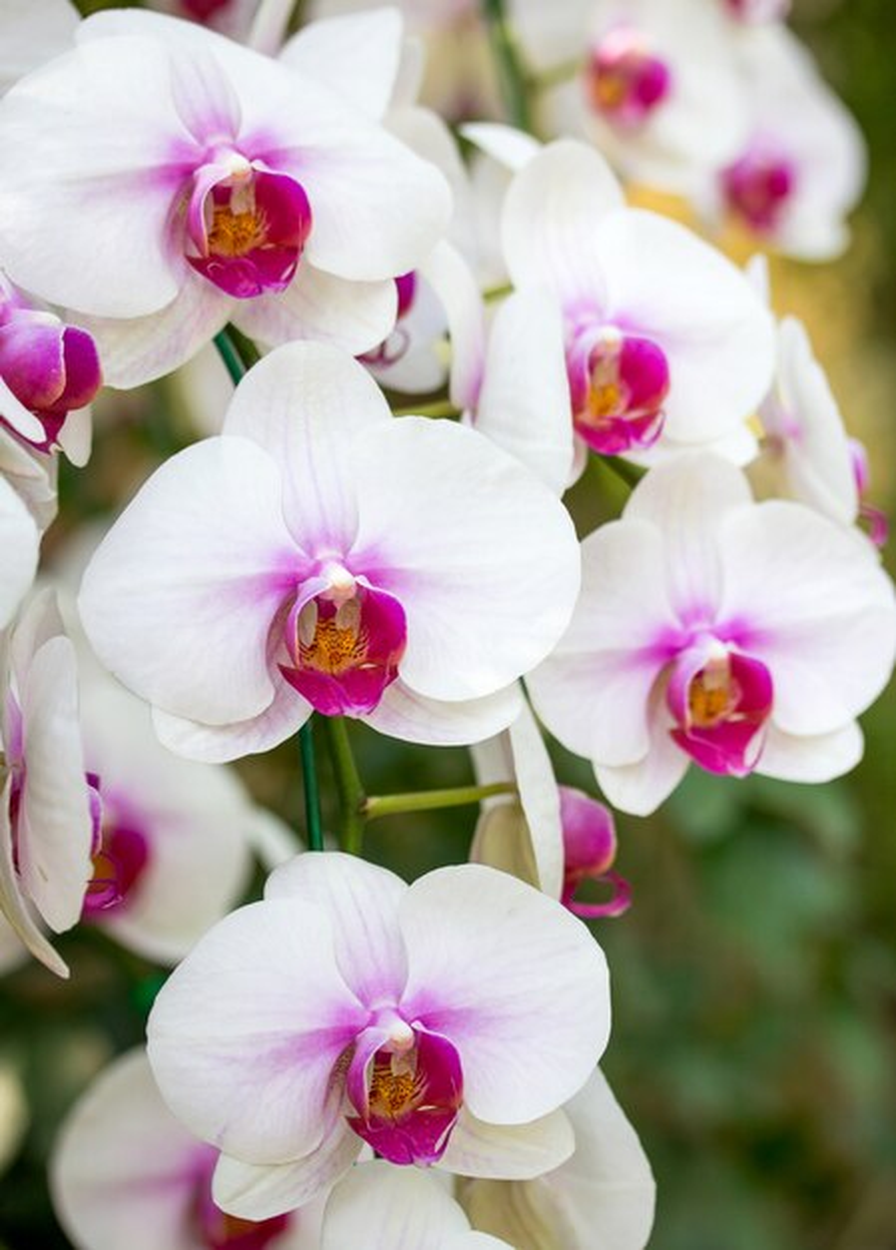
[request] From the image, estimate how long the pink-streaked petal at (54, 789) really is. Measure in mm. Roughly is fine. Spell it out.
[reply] Fifty-six millimetres
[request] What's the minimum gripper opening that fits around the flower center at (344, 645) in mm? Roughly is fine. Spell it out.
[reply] Twenty-three millimetres
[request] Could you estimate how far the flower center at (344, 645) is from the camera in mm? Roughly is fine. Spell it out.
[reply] Five hundred forty-one millimetres
